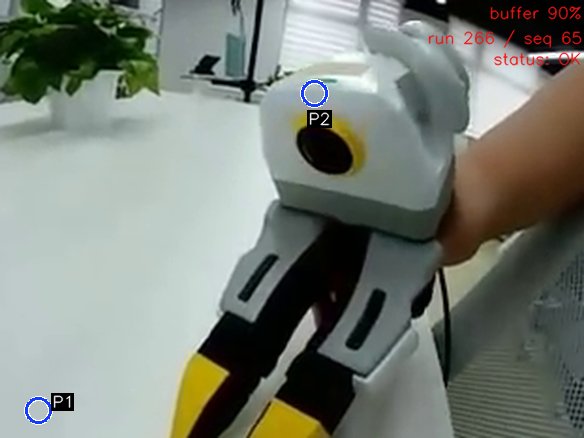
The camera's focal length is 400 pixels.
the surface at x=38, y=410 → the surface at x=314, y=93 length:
177 millimetres
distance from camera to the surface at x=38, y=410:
137 millimetres
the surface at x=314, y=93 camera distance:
138 millimetres
